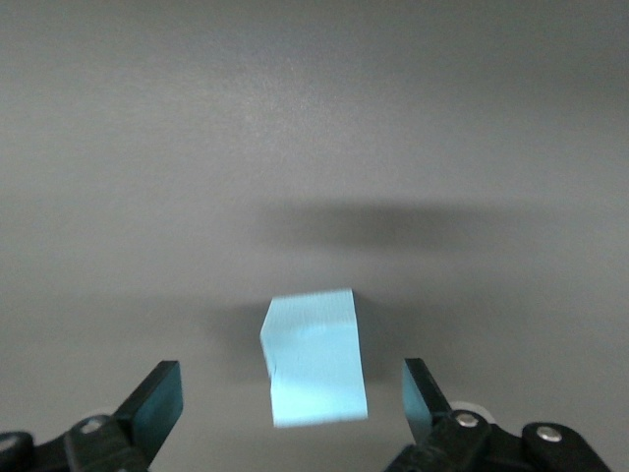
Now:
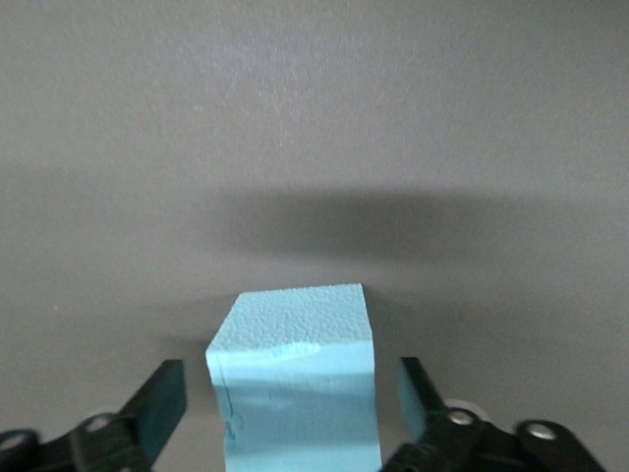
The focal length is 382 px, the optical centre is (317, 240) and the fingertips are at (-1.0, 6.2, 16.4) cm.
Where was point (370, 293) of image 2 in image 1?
[362, 295]
